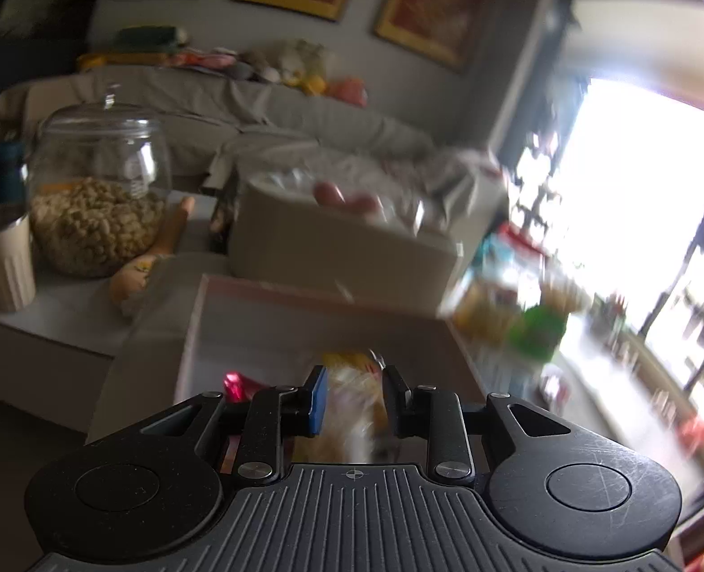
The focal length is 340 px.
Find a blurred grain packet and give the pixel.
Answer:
[352,413]

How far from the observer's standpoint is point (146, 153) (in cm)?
42.1

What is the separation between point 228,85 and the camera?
1.517 metres

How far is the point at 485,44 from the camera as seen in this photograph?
1722 millimetres

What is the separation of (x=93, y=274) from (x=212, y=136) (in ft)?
3.770

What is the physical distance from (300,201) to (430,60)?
2.136m

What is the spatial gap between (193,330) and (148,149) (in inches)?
16.11

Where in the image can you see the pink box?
(262,323)

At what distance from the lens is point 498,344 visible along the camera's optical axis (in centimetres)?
40.1

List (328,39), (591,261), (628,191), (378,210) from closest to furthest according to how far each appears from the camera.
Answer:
(378,210) < (328,39) < (628,191) < (591,261)

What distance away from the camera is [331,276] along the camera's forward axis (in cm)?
31.4

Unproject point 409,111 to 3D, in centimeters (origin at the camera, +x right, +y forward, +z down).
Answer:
(37.1, 194.2, -113.1)

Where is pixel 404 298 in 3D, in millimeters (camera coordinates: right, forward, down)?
(54, 343, 13)

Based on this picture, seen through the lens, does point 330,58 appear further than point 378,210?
Yes

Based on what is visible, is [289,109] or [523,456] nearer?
[523,456]

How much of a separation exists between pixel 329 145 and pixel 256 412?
6.284ft

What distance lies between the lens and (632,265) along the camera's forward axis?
2070mm

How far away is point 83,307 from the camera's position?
362 millimetres

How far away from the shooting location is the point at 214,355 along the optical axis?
23.8 centimetres
